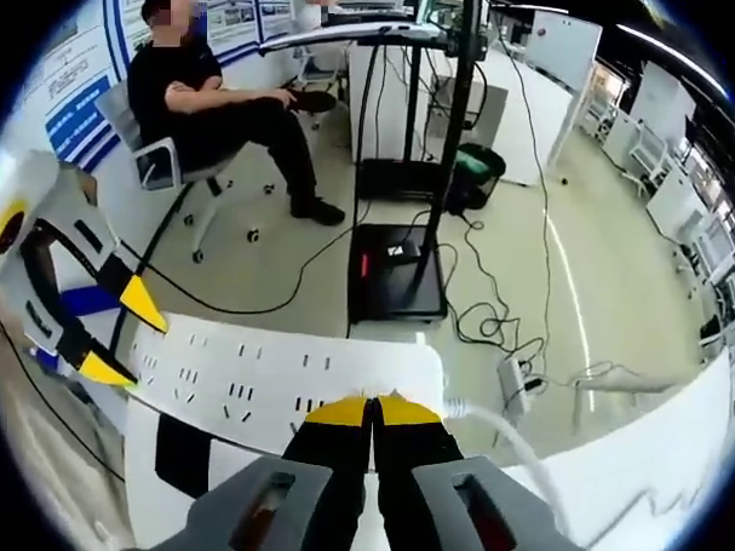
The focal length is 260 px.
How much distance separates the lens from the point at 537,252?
3.663ft

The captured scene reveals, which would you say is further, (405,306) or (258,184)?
(258,184)

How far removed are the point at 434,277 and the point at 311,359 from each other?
892mm

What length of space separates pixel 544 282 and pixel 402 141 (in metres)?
1.09

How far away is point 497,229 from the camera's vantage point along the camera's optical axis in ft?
3.92

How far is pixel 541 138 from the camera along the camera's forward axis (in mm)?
1084

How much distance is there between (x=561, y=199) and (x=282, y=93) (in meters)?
1.81

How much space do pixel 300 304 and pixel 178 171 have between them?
0.72 metres

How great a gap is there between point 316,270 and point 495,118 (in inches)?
48.38

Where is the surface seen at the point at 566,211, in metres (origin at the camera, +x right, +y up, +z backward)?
(1.342, 0.447, -1.305)

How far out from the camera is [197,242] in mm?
1160

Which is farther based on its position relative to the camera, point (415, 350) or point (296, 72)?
point (296, 72)

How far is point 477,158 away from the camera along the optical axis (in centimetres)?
113.7

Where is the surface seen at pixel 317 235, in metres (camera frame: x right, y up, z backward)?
(-0.235, 0.189, -1.183)

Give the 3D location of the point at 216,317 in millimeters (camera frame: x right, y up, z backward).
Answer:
(-665, -182, -970)

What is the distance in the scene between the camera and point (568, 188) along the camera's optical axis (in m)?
1.45

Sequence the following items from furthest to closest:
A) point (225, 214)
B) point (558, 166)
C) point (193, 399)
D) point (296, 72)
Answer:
point (296, 72) > point (558, 166) > point (225, 214) > point (193, 399)

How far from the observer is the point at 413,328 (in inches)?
36.53

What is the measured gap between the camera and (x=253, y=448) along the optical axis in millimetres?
106

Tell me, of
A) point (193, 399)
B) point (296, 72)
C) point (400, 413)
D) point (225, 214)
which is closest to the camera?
point (400, 413)

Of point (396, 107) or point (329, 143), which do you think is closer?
point (396, 107)

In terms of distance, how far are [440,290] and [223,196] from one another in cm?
138.8

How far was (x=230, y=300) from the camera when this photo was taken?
100.4cm
